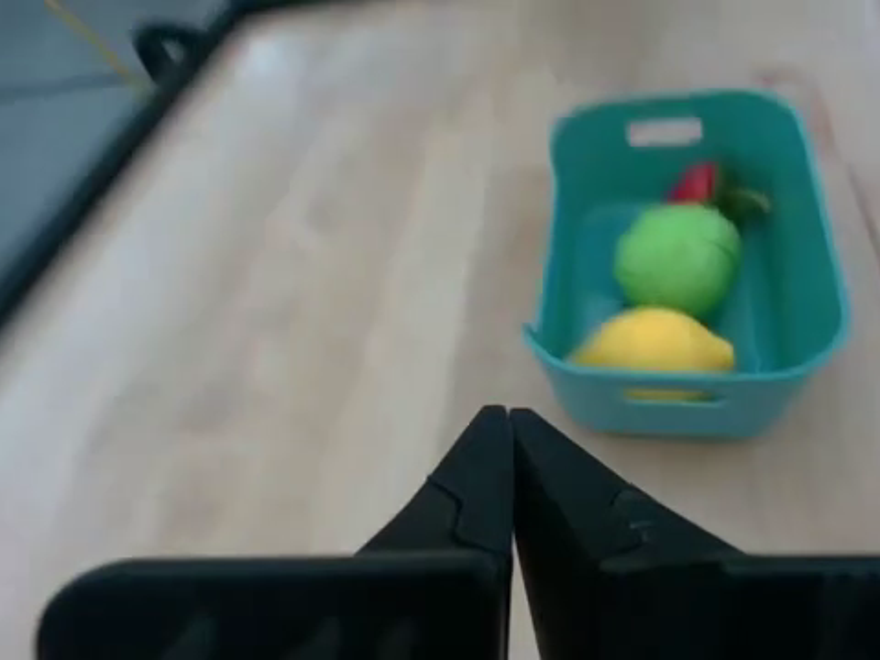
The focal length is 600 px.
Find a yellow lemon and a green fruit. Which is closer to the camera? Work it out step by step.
Yellow lemon: at (651, 340), depth ≈ 21.0 cm
Green fruit: at (677, 264), depth ≈ 23.7 cm
Compare the depths: 21.0 < 23.7
Closer: yellow lemon
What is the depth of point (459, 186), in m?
0.359
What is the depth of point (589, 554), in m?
0.061
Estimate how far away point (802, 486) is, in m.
0.208
